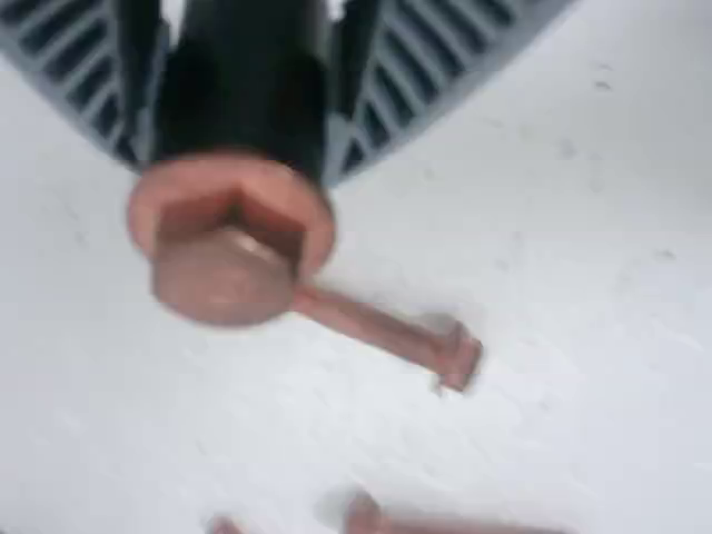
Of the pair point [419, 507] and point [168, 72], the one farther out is point [419, 507].
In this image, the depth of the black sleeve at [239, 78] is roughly 108 mm.
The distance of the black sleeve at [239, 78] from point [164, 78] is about 18 mm.
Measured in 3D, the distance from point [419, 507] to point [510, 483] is 42 mm.
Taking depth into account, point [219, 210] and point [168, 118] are 23 mm apart.
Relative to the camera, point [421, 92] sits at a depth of 105 mm.
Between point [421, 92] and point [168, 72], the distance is 56 mm.
